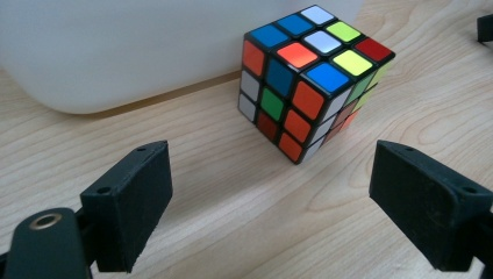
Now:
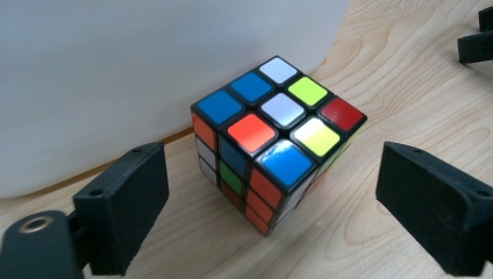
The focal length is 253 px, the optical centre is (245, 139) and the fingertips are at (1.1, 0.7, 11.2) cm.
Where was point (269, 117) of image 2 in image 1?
[311, 46]
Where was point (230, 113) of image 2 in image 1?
[278, 41]
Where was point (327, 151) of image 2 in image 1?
[361, 73]
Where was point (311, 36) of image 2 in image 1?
out of view
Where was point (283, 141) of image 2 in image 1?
[323, 63]
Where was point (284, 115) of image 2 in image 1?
[324, 46]
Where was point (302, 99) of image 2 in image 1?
[339, 36]
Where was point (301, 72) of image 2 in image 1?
[337, 18]
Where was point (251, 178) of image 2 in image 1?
[295, 93]
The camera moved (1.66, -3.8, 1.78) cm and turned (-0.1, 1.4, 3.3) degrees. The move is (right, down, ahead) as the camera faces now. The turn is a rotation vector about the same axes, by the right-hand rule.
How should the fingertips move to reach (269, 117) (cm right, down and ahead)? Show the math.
Same point in image 1: (311, 46)
Lens distortion: small
With the camera's turn undone = (311, 46) rotated by (0.1, -1.4, -3.3) degrees = (299, 43)
Disparity in y = 43 − 117 = -74 px
Pixels from centre = 43 − 139 = -96 px
Depth = (focal length × move down − pixels from centre × move ahead) / disparity = (253 × (-3.8) − (-96) × 1.78) / (-74) = (-961.4 − (-170.88)) / (-74) = -790.52 / (-74) = 10.7 cm
Right of the camera = (x − centre x) × depth / focal length = (269 − 245) × 10.7 / 253 = 1.0 cm
Down from the camera = (y − centre y) × depth / focal length = (117 − 139) × 10.7 / 253 = -0.9 cm
From the fingertips = (right, down, depth) − fingertips = (1.0, -0.9, 10.7) − (1.1, 0.7, 11.2) = (-0.1, -1.6, -0.5) cm
If I closed now, would that point be between the fingertips? maybe
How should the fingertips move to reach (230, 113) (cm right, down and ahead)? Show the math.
Same point in image 1: (278, 41)
Lens distortion: small
With the camera's turn undone = (278, 41) rotated by (0.1, -1.4, -3.3) degrees = (266, 39)
Disparity in y = 39 − 113 = -74 px
Pixels from centre = 39 − 139 = -100 px
Depth = (focal length × move down − pixels from centre × move ahead) / disparity = (253 × (-3.8) − (-100) × 1.78) / (-74) = (-961.4 − (-178)) / (-74) = -783.4 / (-74) = 10.6 cm
Right of the camera = (x − centre x) × depth / focal length = (230 − 245) × 10.6 / 253 = -0.6 cm
Down from the camera = (y − centre y) × depth / focal length = (113 − 139) × 10.6 / 253 = -1.1 cm
From the fingertips = (right, down, depth) − fingertips = (-0.6, -1.1, 10.6) − (1.1, 0.7, 11.2) = (-1.7, -1.8, -0.6) cm
If I closed now, would that point be between the fingertips? no
